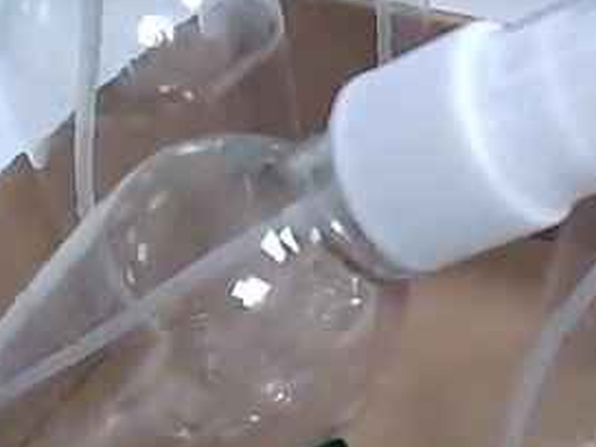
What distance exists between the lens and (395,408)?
0.678 ft

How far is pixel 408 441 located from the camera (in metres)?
0.200

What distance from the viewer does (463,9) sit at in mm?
320

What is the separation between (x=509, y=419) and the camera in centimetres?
20.2

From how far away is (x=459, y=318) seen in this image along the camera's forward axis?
0.737 ft
